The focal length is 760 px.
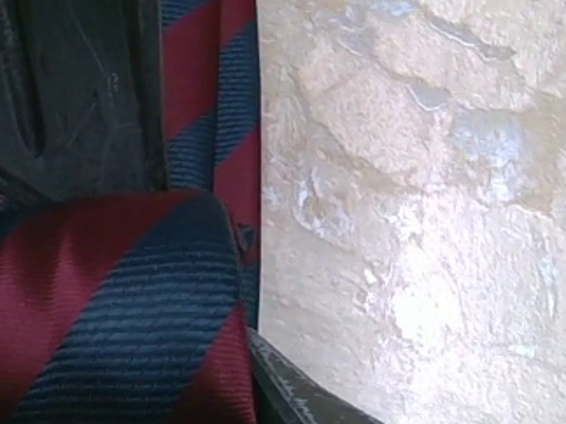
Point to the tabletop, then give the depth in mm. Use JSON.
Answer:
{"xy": [530, 146], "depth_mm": 192}

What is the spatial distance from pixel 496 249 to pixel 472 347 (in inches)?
0.92

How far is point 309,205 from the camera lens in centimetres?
17.8

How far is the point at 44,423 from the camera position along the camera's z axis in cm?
10.6

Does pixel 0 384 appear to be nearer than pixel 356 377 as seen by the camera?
Yes

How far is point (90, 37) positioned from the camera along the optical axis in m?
0.12

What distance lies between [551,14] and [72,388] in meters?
0.16

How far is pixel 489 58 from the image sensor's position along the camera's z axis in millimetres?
199

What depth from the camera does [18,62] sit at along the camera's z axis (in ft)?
0.38

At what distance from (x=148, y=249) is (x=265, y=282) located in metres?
0.06

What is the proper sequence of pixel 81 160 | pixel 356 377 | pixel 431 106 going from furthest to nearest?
pixel 431 106
pixel 356 377
pixel 81 160

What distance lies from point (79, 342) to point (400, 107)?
0.11 meters

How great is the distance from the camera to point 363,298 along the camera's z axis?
0.566 ft

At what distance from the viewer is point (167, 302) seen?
10.9 cm

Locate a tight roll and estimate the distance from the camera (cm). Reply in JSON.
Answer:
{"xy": [88, 347], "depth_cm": 10.6}

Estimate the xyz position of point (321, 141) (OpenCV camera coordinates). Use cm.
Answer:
(0.8, -1.7, 18.4)

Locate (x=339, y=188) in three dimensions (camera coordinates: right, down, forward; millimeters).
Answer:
(12, -5, 180)

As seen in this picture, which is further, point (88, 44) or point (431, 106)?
point (431, 106)

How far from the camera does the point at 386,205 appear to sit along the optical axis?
18.1cm
